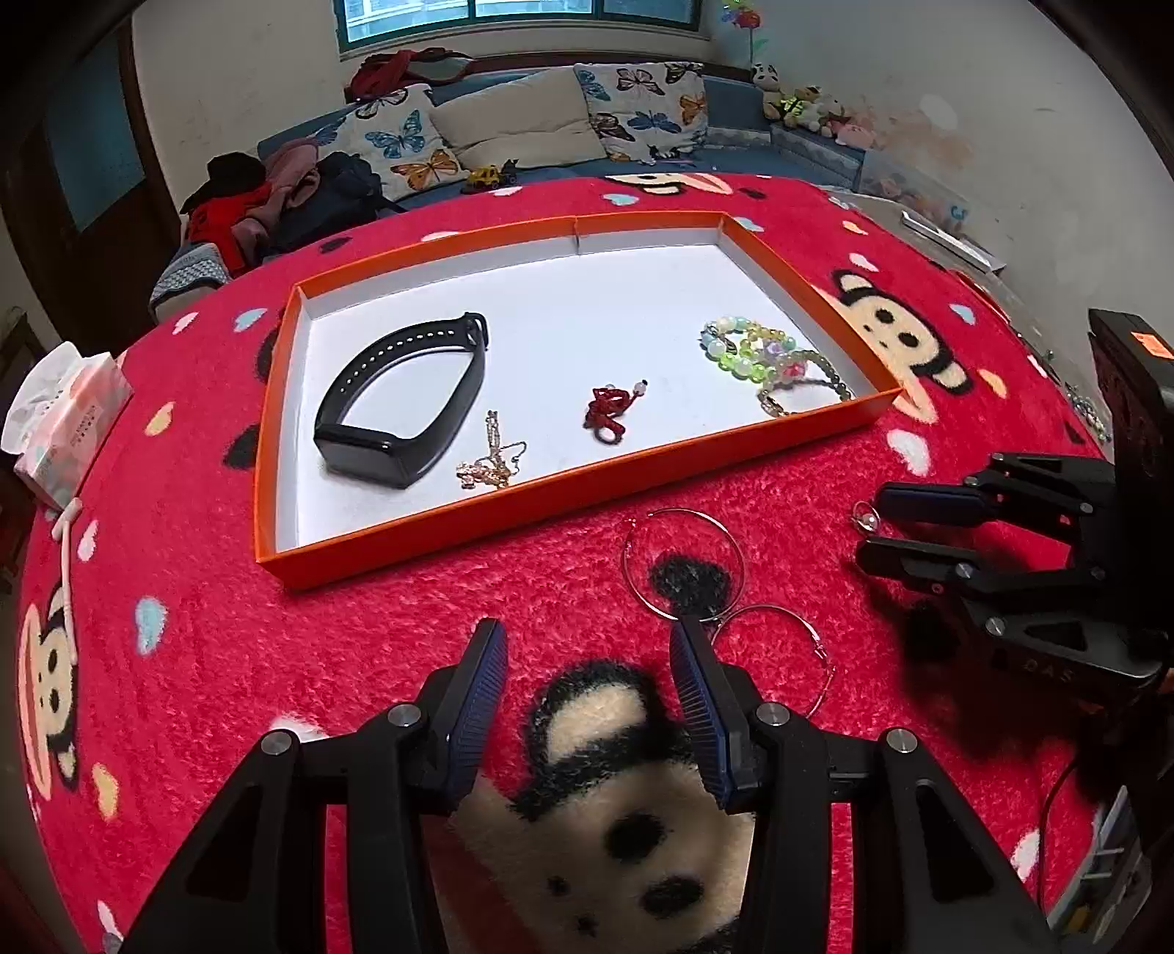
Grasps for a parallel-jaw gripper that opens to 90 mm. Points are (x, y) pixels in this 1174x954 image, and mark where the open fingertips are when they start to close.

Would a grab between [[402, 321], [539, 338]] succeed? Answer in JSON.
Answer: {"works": false, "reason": "slips"}

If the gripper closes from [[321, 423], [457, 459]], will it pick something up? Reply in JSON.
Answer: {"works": true}

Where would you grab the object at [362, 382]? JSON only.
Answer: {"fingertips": [[312, 454], [496, 409]]}

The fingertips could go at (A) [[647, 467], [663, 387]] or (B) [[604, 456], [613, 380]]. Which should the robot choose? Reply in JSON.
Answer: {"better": "B", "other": "misses"}

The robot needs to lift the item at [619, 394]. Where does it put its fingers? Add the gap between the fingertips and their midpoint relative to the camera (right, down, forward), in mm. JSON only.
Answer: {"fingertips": [[587, 450], [621, 385]], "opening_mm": 41, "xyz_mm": [8, -41, 194]}

